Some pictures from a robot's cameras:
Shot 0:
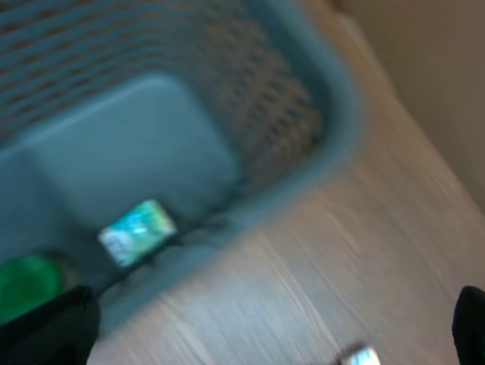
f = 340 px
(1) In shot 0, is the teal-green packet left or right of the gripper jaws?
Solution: left
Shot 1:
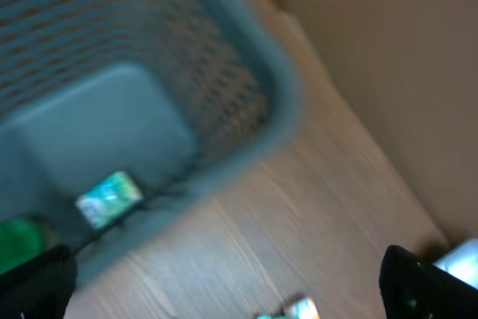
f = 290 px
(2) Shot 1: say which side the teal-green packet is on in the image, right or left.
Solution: left
